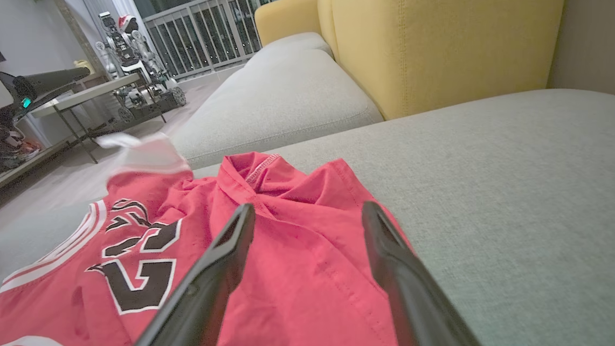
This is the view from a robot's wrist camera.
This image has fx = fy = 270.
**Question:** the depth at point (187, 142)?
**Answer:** It's about 62.8 cm away.

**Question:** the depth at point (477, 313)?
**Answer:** It's about 14.4 cm away.

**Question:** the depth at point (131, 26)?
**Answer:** It's about 305.2 cm away.

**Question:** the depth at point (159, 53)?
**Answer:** It's about 380.8 cm away.

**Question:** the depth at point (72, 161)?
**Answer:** It's about 214.2 cm away.

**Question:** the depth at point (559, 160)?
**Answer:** It's about 23.3 cm away.

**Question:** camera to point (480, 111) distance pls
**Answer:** Roughly 36.9 cm.

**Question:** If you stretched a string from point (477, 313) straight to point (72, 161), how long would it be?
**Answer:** It comes to 286.7 cm.

